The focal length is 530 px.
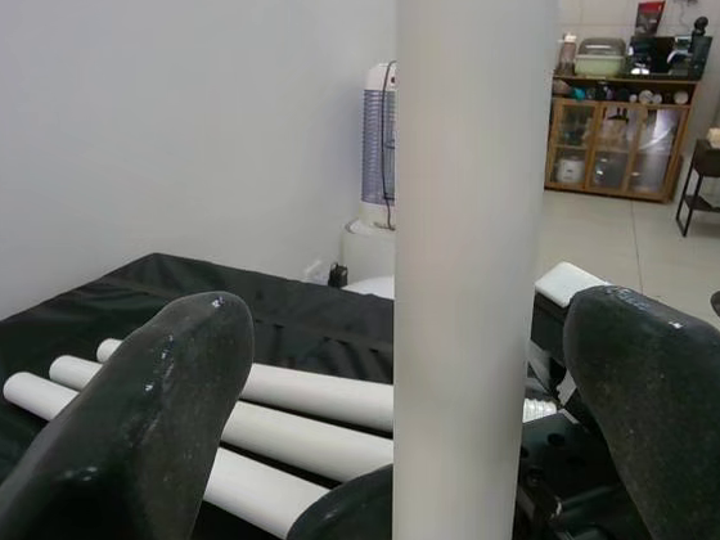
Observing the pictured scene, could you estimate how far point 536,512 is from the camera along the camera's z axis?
5.86 inches

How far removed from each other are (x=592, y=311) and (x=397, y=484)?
0.070 meters

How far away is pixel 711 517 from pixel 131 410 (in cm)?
7.1

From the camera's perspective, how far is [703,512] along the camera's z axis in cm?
6.5

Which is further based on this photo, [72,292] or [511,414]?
[72,292]

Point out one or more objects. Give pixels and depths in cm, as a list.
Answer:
- leg (475, 277): 10.3 cm

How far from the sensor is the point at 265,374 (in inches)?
15.54

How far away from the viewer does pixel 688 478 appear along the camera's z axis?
6.8 centimetres

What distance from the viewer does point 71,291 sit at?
63.3 centimetres

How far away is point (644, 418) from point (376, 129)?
115.3 centimetres

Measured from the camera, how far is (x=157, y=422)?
6.2 cm

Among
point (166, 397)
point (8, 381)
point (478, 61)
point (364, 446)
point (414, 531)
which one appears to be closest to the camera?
point (166, 397)

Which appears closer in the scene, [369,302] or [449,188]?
[449,188]

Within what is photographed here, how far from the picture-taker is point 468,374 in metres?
0.109

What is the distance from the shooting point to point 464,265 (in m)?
0.102

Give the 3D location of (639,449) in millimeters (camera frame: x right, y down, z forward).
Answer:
(42, 27, 78)

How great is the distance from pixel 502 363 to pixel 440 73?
0.059m

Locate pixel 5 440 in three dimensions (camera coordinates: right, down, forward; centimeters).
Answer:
(-25.2, 12.1, 37.5)
